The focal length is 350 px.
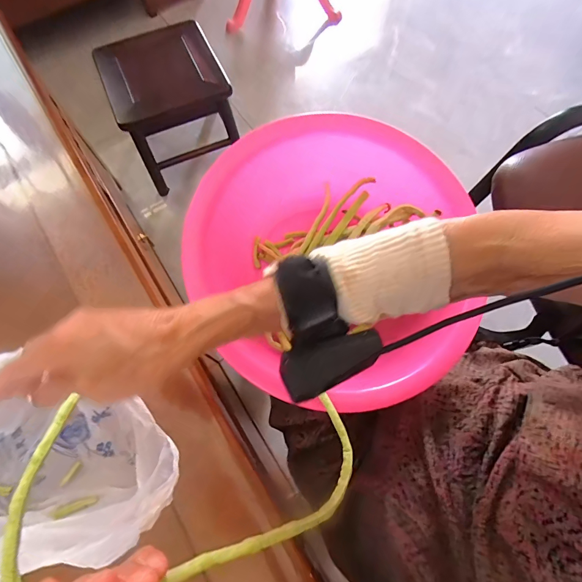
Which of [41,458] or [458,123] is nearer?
[41,458]

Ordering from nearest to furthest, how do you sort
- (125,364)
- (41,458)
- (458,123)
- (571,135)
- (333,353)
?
(41,458), (125,364), (333,353), (571,135), (458,123)

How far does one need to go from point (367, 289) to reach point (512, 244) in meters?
0.093

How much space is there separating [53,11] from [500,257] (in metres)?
1.836

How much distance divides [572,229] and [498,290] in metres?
0.054

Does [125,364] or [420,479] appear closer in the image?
[125,364]

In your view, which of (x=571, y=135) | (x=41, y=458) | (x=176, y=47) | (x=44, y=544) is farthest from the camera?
(x=176, y=47)

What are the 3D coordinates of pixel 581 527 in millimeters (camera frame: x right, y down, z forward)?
(157, 128, 188)

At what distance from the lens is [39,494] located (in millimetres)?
326

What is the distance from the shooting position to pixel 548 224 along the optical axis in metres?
0.217

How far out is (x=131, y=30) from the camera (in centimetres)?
133.6

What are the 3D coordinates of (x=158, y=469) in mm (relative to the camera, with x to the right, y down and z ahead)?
(-117, 157, 306)

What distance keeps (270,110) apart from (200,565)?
1.249 meters

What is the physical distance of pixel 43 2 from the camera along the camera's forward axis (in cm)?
129.2

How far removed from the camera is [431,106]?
1144 mm

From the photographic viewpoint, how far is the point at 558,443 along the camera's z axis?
250mm

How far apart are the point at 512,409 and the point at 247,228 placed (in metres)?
0.345

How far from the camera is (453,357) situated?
33.5 centimetres

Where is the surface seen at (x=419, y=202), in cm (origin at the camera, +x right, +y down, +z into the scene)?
(15.3, -10.6, 41.4)

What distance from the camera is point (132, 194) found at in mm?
1183

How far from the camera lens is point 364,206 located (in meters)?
0.447

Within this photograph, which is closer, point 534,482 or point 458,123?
point 534,482

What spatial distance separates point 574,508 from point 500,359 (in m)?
0.277
